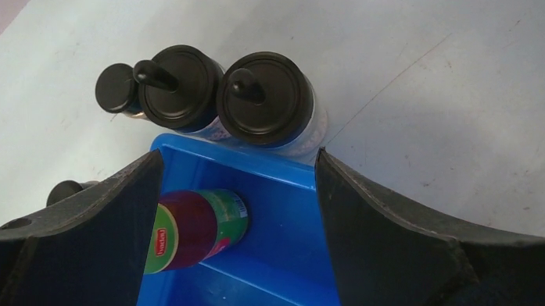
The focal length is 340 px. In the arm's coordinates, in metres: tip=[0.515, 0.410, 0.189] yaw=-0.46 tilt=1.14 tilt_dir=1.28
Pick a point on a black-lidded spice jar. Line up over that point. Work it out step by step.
Black-lidded spice jar: at (271, 112)
Spot straight below the gripper: (283, 170)
Offset right in the image ≈ 0.001 m
Offset up in the image ≈ 0.035 m
Image right, in the arm's axes = (cos(yaw), sin(yaw)) = (cos(-0.46), sin(-0.46)) = (0.896, -0.444)
Image up, in the arm's axes = (-sin(yaw), cos(yaw)) = (0.444, 0.896)
Move = offset right · image right + offset up · image up = 0.001 · (0.896, -0.444) + 0.035 · (0.444, 0.896) = (0.016, 0.031) m
New position = tip + move = (0.515, 0.410) + (0.016, 0.031) = (0.531, 0.441) m
Length of the move = √(0.016² + 0.031²) = 0.035 m
Lined up already (within 0.02 m)? 0.035 ≥ 0.02, so no
